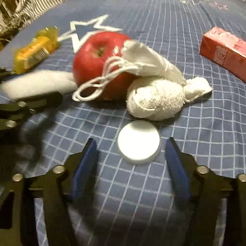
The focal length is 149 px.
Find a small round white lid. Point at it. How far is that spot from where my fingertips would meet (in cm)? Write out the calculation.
Where the fingertips would meet: pixel (131, 144), depth ≈ 12.9 cm
Small round white lid: pixel (138, 142), depth ≈ 11.8 cm
Ahead = object depth − fingertip depth = 11.8 − 12.9 = -1.1 cm
Right of the fingertips ≈ 0.5 cm
Down from the fingertips ≈ -0.5 cm
Distance = √(ahead² + right² + down²) = √((-1.1)² + 0.5² + (-0.5)²) = 1.3 cm
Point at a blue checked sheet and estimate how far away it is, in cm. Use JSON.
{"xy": [227, 143], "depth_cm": 11.5}
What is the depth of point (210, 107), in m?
0.140
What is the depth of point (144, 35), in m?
0.227
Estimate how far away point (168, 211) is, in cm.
8.9
